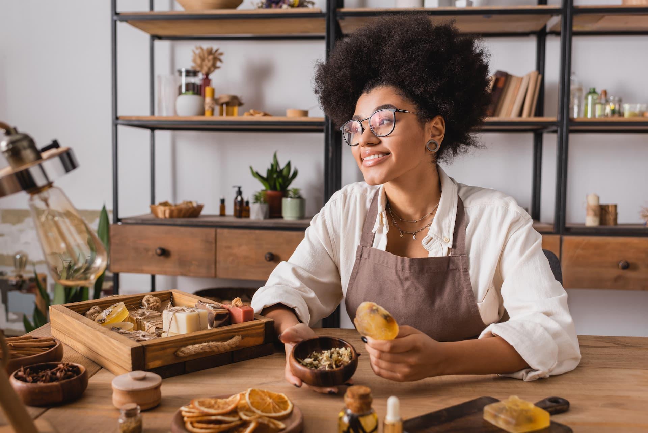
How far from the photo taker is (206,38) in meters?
3.39

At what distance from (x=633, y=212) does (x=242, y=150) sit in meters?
2.33

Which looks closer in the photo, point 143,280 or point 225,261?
point 225,261

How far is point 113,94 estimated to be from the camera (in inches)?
121

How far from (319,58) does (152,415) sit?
266 centimetres

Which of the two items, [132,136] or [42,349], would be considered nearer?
[42,349]

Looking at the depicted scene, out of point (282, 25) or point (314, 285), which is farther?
point (282, 25)

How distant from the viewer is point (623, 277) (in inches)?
107

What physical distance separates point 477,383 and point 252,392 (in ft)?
1.60

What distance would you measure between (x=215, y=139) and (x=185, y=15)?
2.54ft

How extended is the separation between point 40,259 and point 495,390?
326 cm

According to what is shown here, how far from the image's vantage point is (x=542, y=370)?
116 cm

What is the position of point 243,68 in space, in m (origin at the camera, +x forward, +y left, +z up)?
(3.39, 0.49, 0.91)

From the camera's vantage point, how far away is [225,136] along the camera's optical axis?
344 centimetres

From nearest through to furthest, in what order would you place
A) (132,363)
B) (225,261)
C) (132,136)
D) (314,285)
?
(132,363) → (314,285) → (225,261) → (132,136)

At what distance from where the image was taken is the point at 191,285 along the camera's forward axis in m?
3.54

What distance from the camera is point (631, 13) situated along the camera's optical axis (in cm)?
270

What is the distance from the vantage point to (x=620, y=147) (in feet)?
10.4

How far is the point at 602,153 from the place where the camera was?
3.17 meters

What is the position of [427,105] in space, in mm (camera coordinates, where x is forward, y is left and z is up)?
(1655, -312, 331)

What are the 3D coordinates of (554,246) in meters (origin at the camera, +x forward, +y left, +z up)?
(2.77, -1.16, -0.15)

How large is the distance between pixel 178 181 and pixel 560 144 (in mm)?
2242

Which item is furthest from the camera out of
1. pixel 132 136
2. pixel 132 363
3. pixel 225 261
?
pixel 132 136
